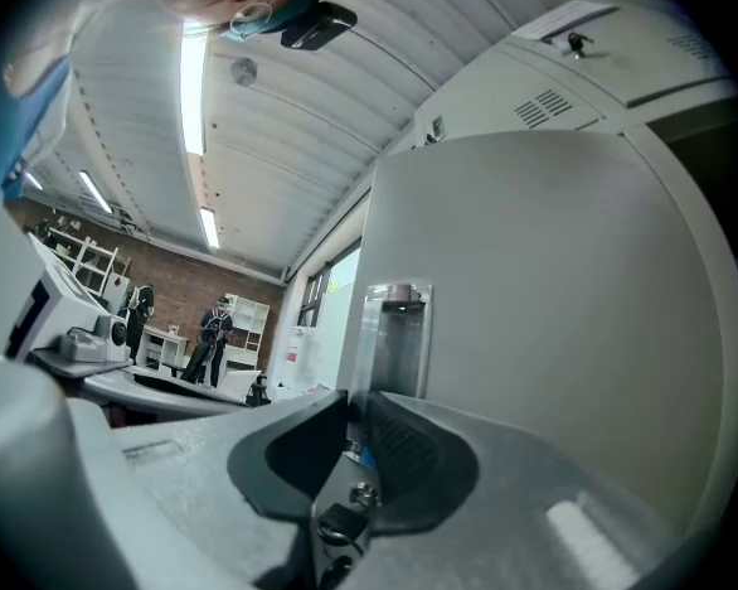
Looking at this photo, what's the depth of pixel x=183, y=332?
~3.24 m

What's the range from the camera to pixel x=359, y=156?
~1.66 m

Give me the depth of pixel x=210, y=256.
~3.57 m

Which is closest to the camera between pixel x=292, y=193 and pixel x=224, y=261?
pixel x=292, y=193

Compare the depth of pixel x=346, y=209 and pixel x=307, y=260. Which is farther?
pixel x=307, y=260

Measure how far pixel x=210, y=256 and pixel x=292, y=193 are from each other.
~3.06 m

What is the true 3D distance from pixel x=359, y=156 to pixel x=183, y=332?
~5.02 m

